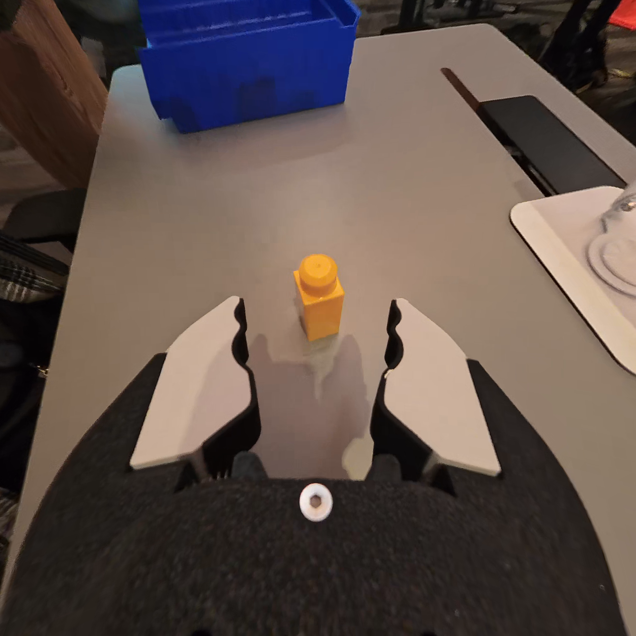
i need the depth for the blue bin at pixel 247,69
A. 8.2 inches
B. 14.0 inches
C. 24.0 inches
B.
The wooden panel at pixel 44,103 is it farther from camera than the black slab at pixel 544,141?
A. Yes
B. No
A.
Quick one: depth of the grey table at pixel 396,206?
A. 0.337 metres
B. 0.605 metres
A.
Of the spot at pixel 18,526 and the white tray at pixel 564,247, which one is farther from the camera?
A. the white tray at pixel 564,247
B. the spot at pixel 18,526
A.
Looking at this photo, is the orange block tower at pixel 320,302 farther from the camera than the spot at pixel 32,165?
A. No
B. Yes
A.
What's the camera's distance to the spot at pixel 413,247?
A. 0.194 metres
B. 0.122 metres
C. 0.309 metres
C.
